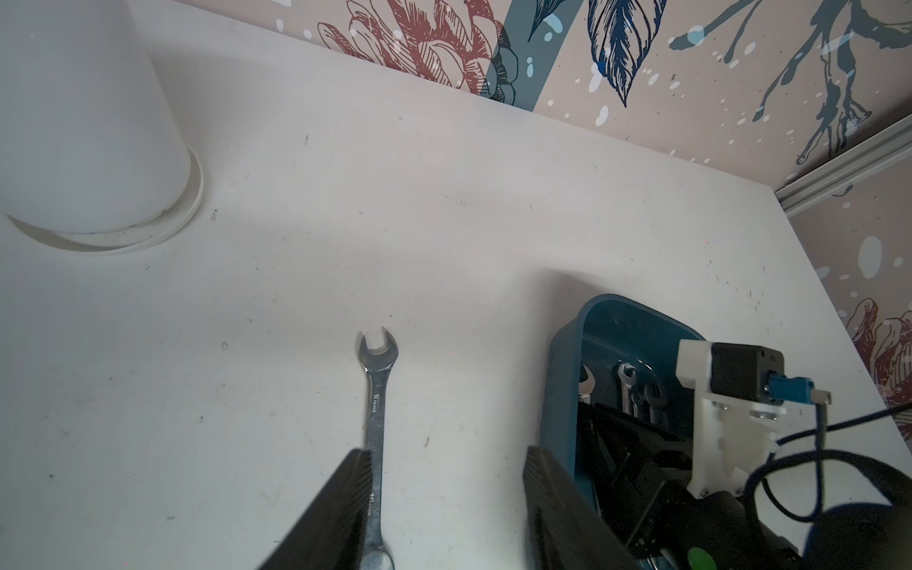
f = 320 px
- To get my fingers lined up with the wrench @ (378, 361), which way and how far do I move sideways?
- Left by 2.4 in
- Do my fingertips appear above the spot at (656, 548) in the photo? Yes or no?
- Yes
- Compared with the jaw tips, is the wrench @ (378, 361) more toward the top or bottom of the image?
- Top
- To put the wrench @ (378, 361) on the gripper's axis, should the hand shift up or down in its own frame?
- Down
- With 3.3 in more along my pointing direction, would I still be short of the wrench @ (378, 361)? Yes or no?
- Yes
